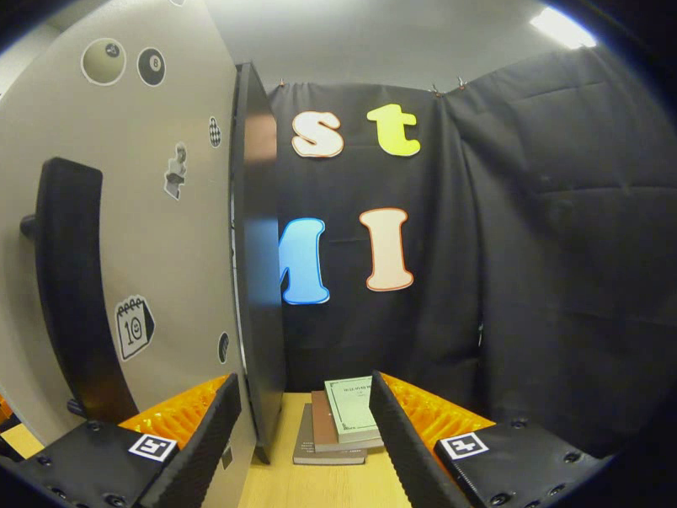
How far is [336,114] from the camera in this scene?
3.023 feet

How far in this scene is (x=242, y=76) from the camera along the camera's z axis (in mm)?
360

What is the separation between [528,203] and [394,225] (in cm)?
47.8

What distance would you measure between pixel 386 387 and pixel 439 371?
940mm

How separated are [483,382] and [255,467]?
0.77 m

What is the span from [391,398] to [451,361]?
36.90 inches

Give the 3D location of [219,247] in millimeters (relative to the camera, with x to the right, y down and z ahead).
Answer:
(-153, -11, 325)

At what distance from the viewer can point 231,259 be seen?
36.3 centimetres

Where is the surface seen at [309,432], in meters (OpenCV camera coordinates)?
(-0.056, 0.499, 0.528)

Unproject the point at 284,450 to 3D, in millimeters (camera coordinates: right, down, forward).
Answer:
(-110, 528, 470)

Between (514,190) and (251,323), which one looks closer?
(251,323)

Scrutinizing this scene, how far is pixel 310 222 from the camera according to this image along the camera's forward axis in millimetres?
865

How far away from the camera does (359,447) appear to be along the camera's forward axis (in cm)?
45.1

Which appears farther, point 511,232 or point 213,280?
point 511,232

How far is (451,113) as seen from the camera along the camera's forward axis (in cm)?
93.2

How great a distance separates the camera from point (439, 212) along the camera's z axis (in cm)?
91.7

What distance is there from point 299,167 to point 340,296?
0.52 m

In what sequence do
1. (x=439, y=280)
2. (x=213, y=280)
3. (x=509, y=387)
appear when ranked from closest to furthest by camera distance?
1. (x=213, y=280)
2. (x=509, y=387)
3. (x=439, y=280)

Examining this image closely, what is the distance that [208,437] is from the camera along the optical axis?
72mm

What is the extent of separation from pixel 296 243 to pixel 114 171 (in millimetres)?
721

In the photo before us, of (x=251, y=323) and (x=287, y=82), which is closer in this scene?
(x=251, y=323)

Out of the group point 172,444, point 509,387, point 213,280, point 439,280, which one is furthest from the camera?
point 439,280

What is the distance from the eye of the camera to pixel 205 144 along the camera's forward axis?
0.908ft
